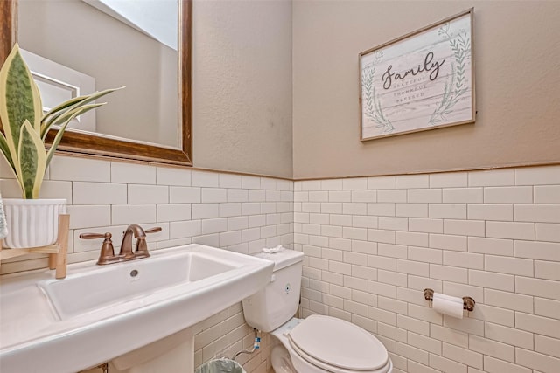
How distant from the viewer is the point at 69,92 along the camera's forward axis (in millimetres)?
840

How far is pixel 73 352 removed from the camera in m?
0.39

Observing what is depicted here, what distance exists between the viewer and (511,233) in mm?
1036

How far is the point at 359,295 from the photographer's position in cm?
143

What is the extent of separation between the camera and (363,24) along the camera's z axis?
1.46 meters

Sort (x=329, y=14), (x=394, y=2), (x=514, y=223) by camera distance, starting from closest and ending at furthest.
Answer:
(x=514, y=223)
(x=394, y=2)
(x=329, y=14)

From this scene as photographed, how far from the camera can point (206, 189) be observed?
1173 mm

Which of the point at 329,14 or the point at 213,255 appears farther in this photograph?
the point at 329,14

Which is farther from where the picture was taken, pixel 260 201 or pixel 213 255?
pixel 260 201

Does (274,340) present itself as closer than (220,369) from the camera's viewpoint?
No

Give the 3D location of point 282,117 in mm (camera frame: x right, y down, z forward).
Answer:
(15, -474, 1674)

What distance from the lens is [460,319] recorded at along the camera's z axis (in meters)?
1.13

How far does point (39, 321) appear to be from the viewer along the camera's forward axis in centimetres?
50

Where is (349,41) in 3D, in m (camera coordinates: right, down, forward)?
(0.43, -0.90, 1.52)

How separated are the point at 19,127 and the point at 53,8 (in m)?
0.49

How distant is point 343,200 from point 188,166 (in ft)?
3.02

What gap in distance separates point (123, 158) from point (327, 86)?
126 cm

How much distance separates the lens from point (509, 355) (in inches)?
40.5

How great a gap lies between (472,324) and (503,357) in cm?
15

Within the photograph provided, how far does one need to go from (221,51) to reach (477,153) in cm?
134

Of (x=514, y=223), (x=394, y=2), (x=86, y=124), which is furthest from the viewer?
(x=394, y=2)

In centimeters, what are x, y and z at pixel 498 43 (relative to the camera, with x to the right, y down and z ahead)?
(97, -63, 108)

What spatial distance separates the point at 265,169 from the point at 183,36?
783 millimetres
